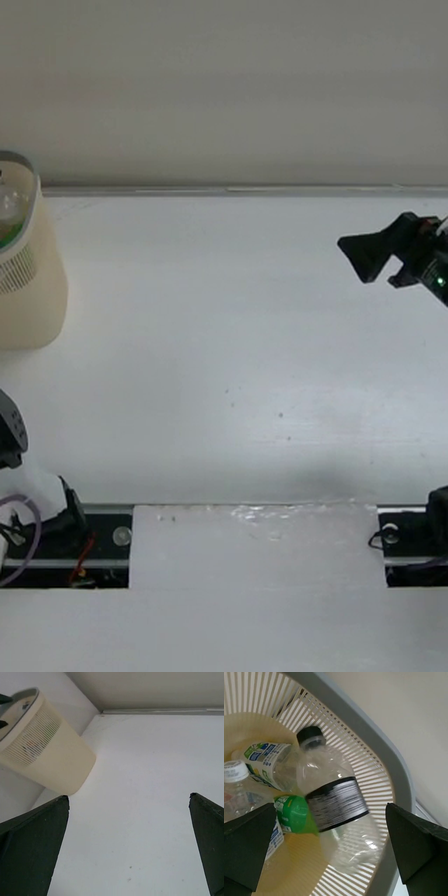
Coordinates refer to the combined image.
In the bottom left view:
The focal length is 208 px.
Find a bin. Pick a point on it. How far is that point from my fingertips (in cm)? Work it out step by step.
Where the fingertips would meet: at (129, 798), depth ≈ 14.9 cm
Bin: at (58, 760), depth ≈ 64.3 cm
Forward = object depth − fingertip depth = 64.3 − 14.9 = 49.4 cm
Right of the fingertips ≈ -23.8 cm
Down from the fingertips ≈ -5.2 cm
Distance = √(forward² + right² + down²) = √(49.4² + (-23.8)² + (-5.2)²) = 55.1 cm
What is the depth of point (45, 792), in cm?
82.7
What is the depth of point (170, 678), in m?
0.66
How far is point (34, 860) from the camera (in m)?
0.10
